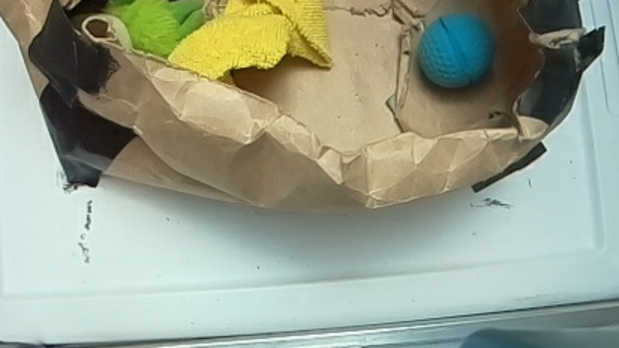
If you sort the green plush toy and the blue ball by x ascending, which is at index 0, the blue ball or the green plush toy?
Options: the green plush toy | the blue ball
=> the green plush toy
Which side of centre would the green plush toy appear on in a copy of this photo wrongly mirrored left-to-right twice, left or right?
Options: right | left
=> left
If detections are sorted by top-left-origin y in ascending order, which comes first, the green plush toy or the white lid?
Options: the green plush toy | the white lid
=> the green plush toy
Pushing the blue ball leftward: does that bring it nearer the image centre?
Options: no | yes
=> yes
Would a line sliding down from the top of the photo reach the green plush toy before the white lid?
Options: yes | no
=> yes
